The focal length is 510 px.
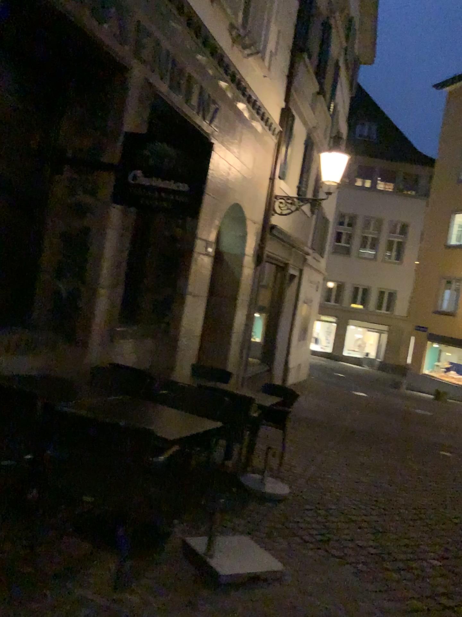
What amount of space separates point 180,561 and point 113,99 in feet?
11.8

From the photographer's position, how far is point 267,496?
415 centimetres

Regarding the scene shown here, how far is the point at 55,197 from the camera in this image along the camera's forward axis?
443 centimetres

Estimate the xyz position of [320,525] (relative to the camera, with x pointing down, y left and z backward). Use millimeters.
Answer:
(1620, -652, -3699)

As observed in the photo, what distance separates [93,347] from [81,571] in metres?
2.24

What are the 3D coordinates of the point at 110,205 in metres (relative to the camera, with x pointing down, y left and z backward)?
(-0.85, 1.05, -4.46)

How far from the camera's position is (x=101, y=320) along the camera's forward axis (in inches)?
177

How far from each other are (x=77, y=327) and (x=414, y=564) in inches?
124

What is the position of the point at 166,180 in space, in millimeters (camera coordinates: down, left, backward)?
(-960, 509, -4051)

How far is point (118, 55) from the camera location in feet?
13.4

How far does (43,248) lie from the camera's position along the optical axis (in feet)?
14.5

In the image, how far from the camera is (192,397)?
13.8 feet

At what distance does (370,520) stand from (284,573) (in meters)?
1.37

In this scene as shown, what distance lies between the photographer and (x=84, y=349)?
439 centimetres

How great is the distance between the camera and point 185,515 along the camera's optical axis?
136 inches

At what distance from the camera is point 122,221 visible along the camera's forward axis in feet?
15.3
